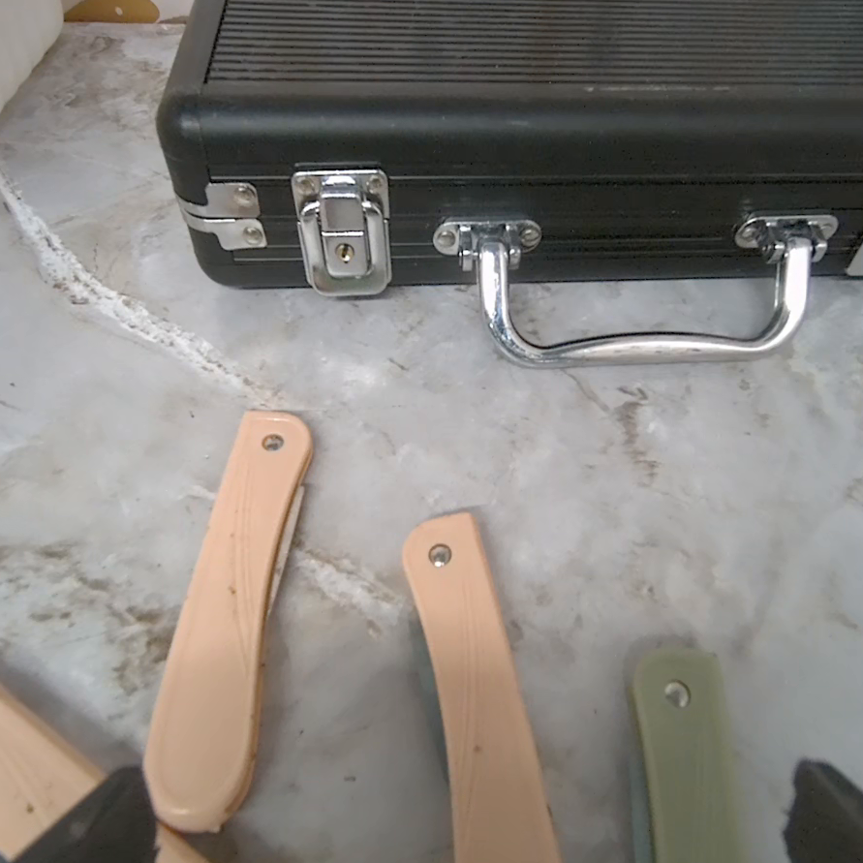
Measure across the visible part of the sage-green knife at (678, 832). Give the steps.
True size ~ 2.2 cm
Edge pixels: (634, 838), (740, 825)
Size in the image = sqrt((740 - 634)**2 + (838 - 825)**2) = 107 px
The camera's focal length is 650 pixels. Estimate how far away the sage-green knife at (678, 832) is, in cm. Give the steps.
Distance = focal length * true size / size in the image = 650 * 2.2 / 107 = 13.4 cm
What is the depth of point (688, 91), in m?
0.20
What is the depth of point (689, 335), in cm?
21.6
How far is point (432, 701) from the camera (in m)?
0.16
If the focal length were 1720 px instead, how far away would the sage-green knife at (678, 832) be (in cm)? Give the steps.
Distance = focal length * true size / size in the image = 1720 * 2.2 / 107 = 35.4 cm
